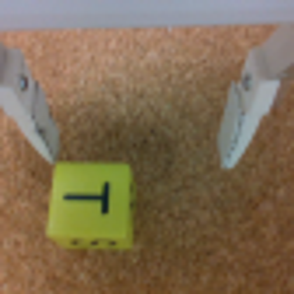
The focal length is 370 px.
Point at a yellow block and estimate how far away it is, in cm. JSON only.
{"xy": [92, 204], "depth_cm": 16.1}
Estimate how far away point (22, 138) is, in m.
0.21
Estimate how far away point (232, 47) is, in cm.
23.4
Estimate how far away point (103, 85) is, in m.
0.23
